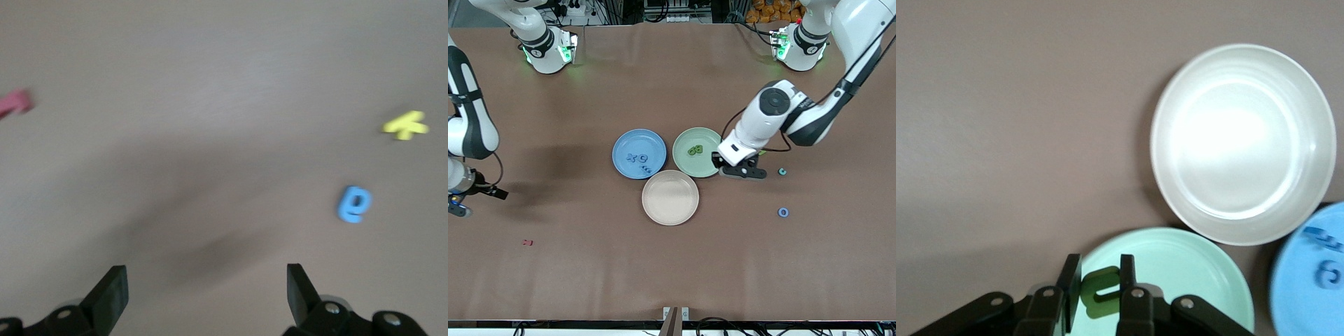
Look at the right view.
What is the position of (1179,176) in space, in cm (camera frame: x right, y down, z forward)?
(5.8, 0.9, 28.7)

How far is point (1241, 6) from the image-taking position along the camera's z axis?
311 mm

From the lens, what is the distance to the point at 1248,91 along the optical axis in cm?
30.6

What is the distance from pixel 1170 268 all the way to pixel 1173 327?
0.197 metres

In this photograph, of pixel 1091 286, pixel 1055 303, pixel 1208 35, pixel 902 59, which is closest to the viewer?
pixel 1055 303

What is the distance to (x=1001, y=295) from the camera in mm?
113

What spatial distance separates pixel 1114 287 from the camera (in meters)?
0.192

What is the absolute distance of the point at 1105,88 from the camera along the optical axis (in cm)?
28.8

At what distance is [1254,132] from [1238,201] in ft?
0.247

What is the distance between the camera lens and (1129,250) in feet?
0.925

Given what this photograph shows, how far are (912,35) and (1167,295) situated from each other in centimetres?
34.7

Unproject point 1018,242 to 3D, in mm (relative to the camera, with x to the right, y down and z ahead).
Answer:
(-98, 72, 276)

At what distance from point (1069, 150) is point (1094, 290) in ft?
0.520

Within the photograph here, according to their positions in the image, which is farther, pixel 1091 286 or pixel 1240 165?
pixel 1240 165

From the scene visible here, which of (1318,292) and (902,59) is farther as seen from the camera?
(1318,292)

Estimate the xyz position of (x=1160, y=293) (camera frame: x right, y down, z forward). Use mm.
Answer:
(21, 67, 152)

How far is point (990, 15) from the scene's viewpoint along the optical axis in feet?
0.882

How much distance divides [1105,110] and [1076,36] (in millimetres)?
77

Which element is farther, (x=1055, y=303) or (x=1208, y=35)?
(x=1208, y=35)

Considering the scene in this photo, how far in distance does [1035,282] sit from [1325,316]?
324 millimetres

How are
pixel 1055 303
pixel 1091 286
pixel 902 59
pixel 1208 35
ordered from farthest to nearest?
pixel 1208 35 → pixel 902 59 → pixel 1091 286 → pixel 1055 303

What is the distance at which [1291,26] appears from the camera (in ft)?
1.052

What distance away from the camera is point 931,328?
0.093 metres
